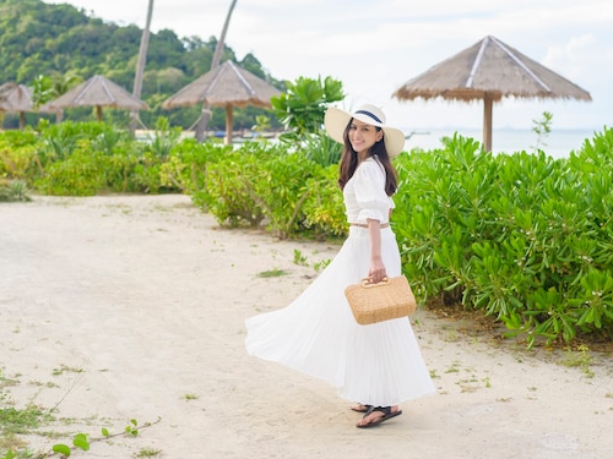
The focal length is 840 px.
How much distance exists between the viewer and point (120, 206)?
1478cm

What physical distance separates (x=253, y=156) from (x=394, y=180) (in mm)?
7265

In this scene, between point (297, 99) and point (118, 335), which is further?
point (297, 99)

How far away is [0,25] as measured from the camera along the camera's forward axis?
53.0m

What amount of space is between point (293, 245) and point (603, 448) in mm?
6685

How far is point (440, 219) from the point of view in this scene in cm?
636

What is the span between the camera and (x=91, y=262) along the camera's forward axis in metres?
9.21

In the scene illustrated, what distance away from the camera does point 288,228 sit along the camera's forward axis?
424 inches

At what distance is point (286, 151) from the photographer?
37.8 ft

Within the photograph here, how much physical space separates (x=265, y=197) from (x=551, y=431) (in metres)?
6.96

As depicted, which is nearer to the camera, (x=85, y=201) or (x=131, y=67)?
(x=85, y=201)

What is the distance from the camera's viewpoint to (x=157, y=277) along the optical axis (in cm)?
848

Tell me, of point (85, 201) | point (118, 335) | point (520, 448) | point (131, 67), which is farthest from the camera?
point (131, 67)

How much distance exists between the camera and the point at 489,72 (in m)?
15.4

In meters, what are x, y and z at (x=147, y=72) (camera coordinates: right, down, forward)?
(-8.58, -8.48, 45.48)

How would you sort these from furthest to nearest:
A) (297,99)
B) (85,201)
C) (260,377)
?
(85,201) → (297,99) → (260,377)

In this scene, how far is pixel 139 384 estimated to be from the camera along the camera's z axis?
509 centimetres

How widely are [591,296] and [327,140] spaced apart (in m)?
5.93

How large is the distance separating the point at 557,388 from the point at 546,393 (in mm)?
129

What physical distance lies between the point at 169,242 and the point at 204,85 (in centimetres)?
1368

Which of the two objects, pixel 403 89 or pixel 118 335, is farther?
pixel 403 89

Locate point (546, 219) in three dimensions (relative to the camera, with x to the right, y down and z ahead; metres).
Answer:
(1.62, -0.07, 5.68)

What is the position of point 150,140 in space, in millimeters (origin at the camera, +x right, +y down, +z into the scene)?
(-3257, -1864, 17528)
